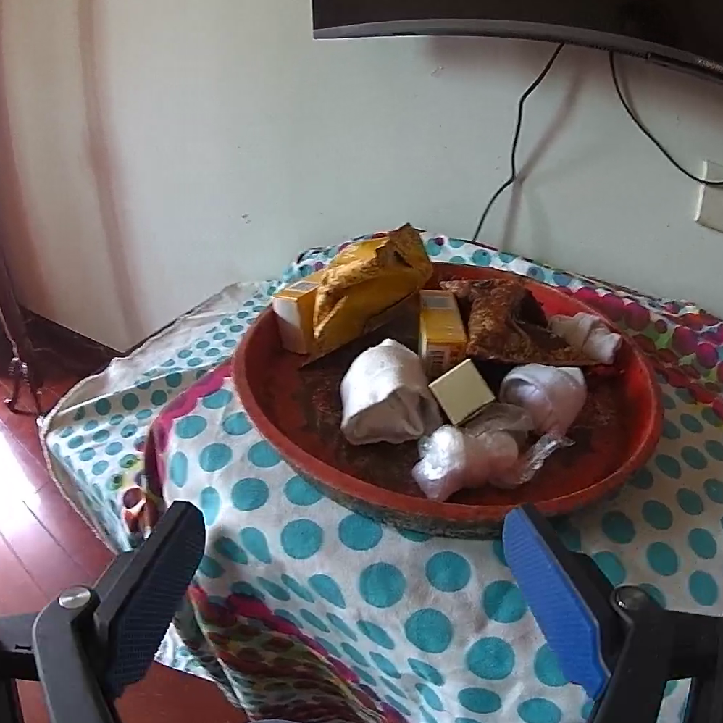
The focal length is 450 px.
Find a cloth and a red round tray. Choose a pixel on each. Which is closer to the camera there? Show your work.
Cloth: at (386, 395), depth ≈ 26.7 cm
Red round tray: at (293, 406), depth ≈ 32.8 cm
Compare the depths: 26.7 < 32.8
Answer: cloth
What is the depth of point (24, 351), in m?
1.119
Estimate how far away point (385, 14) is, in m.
0.394
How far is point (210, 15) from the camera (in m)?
0.581
